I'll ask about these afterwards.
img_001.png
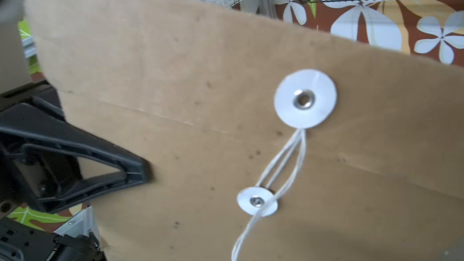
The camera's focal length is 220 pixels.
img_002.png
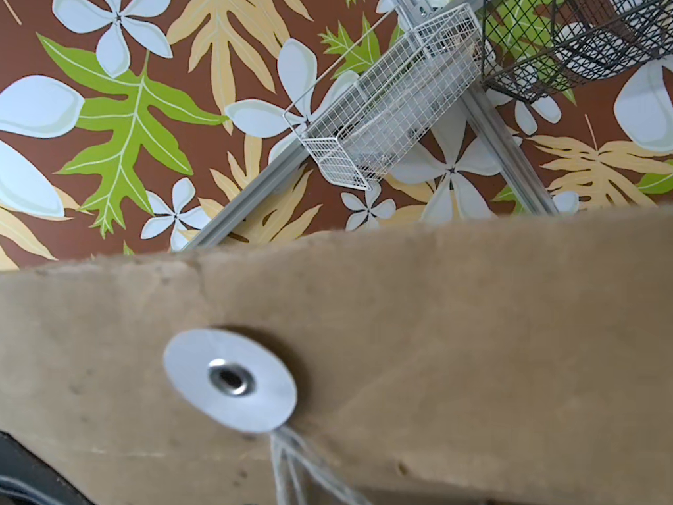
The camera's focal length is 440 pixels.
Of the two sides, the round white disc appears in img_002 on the left.
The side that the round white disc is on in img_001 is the right.
